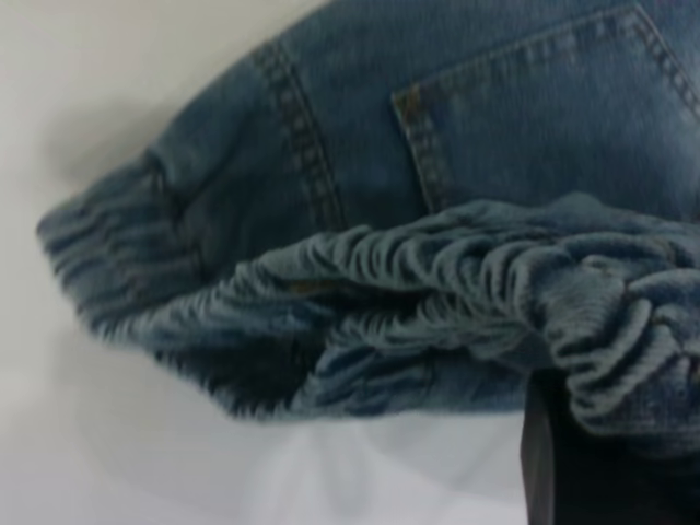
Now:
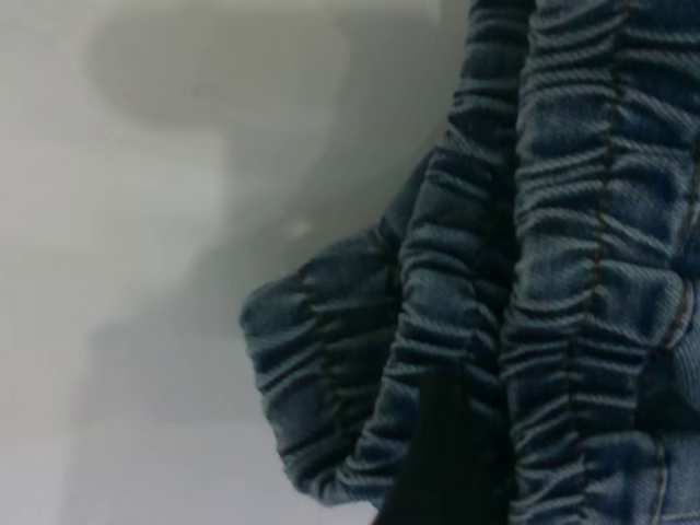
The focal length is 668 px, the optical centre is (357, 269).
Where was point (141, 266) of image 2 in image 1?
out of view
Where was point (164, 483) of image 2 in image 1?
out of view
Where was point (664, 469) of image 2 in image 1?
on the gripper
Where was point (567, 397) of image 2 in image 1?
on the gripper
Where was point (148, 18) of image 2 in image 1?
out of view
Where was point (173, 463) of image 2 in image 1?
out of view
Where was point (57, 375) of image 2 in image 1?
out of view
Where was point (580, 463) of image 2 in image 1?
on the gripper
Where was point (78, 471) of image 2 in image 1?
out of view
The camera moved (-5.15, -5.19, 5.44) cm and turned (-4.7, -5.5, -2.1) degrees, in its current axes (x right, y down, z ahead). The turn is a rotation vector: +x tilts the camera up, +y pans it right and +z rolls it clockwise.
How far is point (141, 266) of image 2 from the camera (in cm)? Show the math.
In image 1: out of view, so can't triangulate
Estimated depth ≈ 17.9 cm
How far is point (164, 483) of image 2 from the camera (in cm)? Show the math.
In image 1: out of view, so can't triangulate
Estimated depth ≈ 19.1 cm
